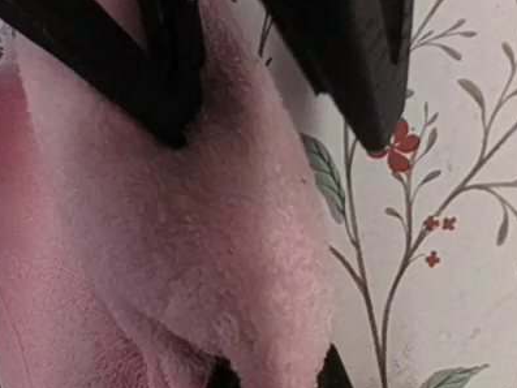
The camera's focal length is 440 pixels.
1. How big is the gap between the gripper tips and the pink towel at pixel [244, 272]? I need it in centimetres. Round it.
3cm
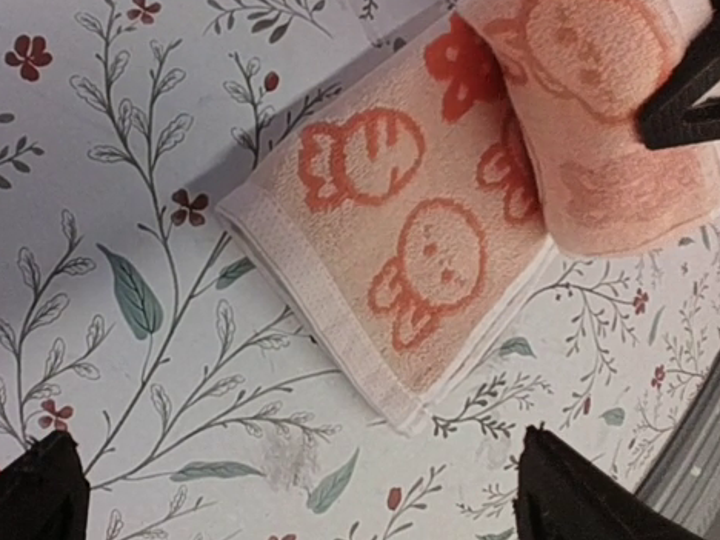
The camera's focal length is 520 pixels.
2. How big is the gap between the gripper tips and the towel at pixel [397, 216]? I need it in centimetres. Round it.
12cm
